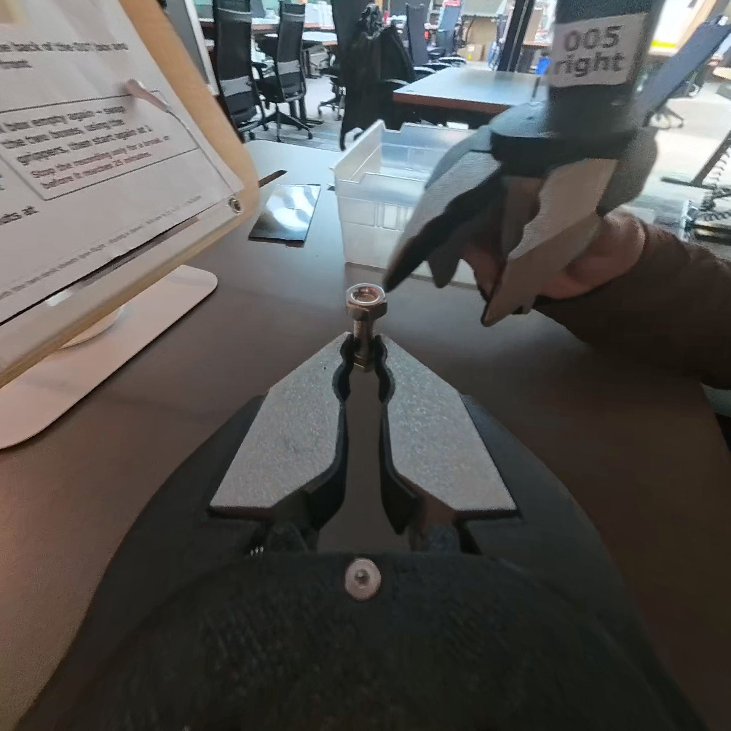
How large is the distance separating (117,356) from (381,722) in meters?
0.304

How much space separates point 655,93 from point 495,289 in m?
2.244

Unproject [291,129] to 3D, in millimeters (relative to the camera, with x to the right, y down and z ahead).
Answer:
(-859, -2742, 3559)

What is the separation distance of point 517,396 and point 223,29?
276.5 cm

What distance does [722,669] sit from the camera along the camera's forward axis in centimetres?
14.5

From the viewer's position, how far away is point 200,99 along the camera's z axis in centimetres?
25.8

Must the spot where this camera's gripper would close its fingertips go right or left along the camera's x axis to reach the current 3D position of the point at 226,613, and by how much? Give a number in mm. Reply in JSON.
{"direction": "left", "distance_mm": 20}

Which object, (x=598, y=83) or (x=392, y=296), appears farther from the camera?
(x=392, y=296)

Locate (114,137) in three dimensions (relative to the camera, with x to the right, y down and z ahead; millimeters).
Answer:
(-163, -149, 200)

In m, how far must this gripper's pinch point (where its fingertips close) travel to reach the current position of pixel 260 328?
0.169

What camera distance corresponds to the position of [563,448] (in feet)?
0.716

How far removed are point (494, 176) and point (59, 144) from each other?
244mm

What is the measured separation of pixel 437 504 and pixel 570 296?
24.3 centimetres

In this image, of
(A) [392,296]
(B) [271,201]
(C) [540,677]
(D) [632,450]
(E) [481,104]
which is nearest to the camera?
(C) [540,677]

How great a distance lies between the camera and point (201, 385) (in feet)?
0.796

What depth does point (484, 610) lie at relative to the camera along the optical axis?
47 mm

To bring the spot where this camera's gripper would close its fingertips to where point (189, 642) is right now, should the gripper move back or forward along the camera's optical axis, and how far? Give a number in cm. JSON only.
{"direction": "back", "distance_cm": 10.9}

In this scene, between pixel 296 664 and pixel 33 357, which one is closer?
pixel 296 664

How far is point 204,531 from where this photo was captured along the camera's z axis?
2.37 inches

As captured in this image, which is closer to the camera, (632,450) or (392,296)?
(632,450)

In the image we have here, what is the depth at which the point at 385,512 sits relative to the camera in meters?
0.181

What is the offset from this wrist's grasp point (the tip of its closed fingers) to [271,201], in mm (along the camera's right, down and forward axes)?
(-144, -239, 321)

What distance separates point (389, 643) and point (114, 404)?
26.6 centimetres

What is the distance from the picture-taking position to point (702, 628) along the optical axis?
0.507ft

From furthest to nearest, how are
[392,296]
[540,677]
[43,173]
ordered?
[392,296], [43,173], [540,677]

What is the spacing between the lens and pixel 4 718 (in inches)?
5.00

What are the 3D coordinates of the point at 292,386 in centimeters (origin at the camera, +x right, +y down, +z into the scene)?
(-2.4, 0.7, 9.8)
